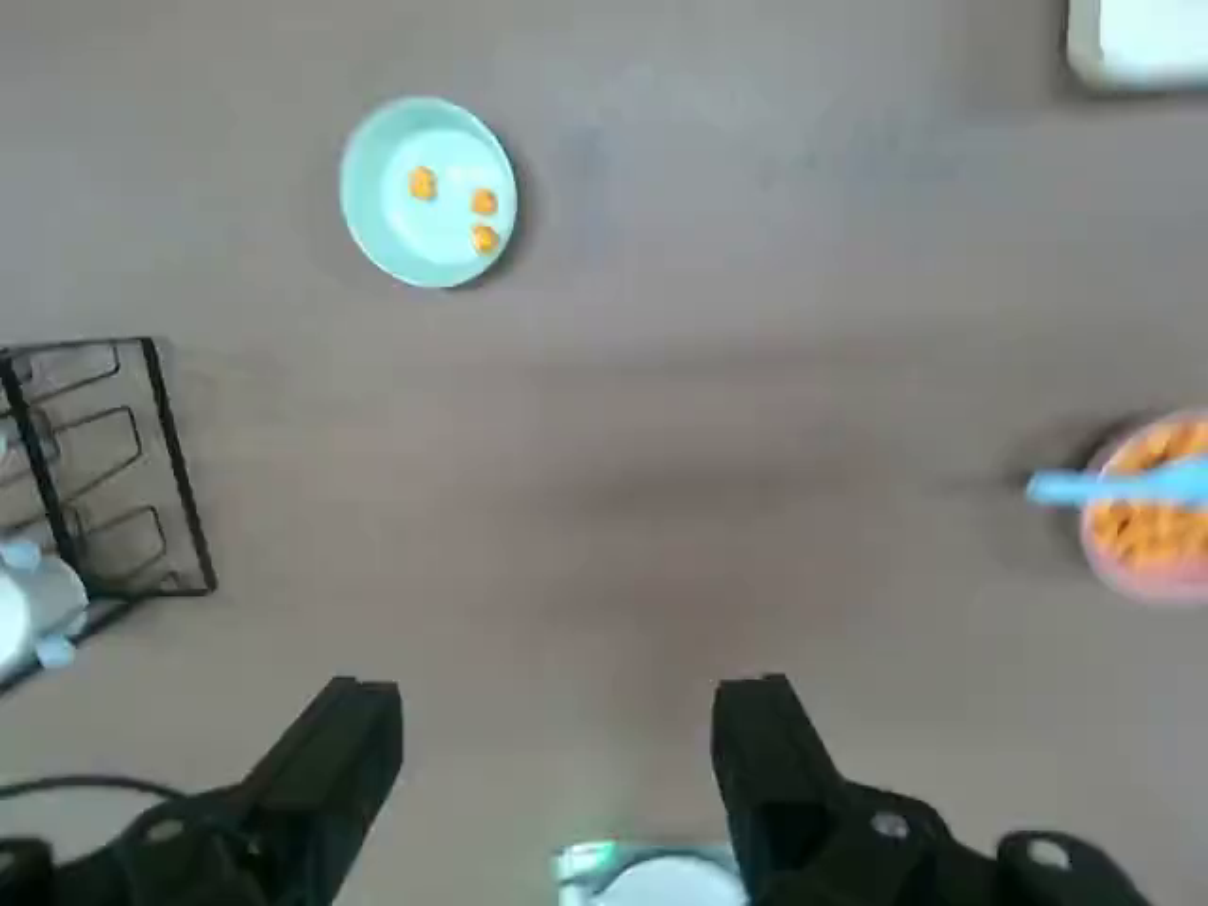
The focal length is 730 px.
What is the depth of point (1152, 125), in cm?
47.8
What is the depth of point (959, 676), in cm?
61.5
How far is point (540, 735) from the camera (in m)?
0.668
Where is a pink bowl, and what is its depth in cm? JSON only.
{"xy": [1180, 586], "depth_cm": 51.9}
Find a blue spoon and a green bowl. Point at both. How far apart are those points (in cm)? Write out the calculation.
Blue spoon: at (1180, 482), depth ~ 50.8 cm
Green bowl: at (418, 240), depth ~ 53.6 cm
Offset across the image ~ 57.0 cm
Depth offset = 53.6 - 50.8 = 2.8 cm
Total distance = sqrt(offset across the image**2 + depth offset**2) = sqrt(57.0**2 + 2.8**2) = 57.1 cm
